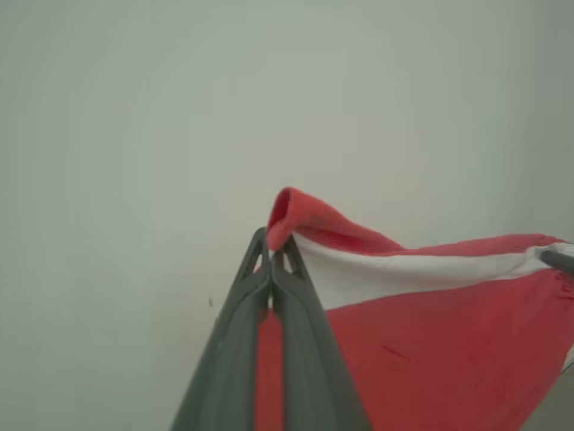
The camera sees pixel column 133, row 21 at a depth of thirty centimetres.
Pixel column 228, row 153 sits twenty-nine centimetres from the camera.
Measured in 3D, the distance from pixel column 433, row 65 to pixel column 228, row 153 is forty centimetres.
The depth of pixel column 110, row 390 is twenty-six centimetres.
The scene depth at pixel column 433, row 65 is forty-nine centimetres.
Of the two, pixel column 256, row 36 and pixel column 20, row 318, the farther is pixel column 256, row 36.
The scene depth at pixel column 268, row 65 is thirty-three centimetres.
